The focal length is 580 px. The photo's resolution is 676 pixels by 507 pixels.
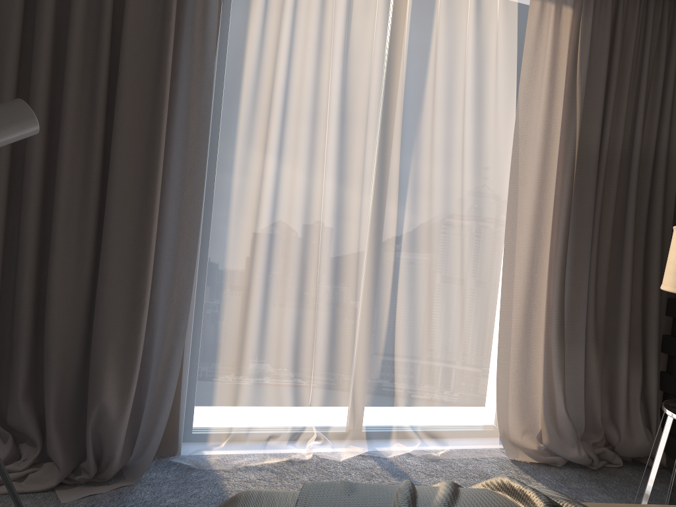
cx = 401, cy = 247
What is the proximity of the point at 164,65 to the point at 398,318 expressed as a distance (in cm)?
152

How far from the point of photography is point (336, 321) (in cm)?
270

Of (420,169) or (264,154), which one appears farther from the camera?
(420,169)

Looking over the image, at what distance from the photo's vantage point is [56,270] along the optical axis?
220 centimetres

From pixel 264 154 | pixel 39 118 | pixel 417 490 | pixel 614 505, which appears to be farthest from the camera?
pixel 264 154

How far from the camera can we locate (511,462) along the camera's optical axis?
115 inches

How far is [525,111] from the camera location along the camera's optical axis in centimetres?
290

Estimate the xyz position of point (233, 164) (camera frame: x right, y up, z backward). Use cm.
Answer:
(-73, 36, -253)

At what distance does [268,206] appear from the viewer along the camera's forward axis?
2.63m

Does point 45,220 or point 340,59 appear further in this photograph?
point 340,59

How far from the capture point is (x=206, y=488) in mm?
2335

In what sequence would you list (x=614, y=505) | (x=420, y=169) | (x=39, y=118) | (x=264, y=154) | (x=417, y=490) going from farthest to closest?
1. (x=420, y=169)
2. (x=264, y=154)
3. (x=39, y=118)
4. (x=614, y=505)
5. (x=417, y=490)

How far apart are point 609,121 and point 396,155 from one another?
118cm

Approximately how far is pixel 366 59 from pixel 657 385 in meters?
2.22

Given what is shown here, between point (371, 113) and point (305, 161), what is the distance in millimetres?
401

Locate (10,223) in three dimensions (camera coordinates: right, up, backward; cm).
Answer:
(-152, 9, -225)

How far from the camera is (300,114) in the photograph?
259 cm

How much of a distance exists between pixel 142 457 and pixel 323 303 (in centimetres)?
99

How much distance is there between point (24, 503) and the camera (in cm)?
208

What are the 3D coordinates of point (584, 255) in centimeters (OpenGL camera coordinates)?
(94, -4, -300)

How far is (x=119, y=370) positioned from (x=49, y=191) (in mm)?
754

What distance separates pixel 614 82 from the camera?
3022 mm

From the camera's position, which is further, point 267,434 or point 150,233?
point 267,434
